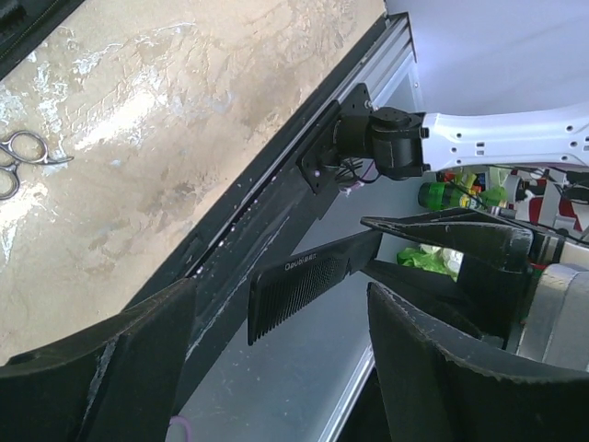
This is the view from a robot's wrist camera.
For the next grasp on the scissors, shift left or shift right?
left
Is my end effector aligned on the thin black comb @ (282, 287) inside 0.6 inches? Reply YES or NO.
NO
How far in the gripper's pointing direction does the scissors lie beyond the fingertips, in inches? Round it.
6
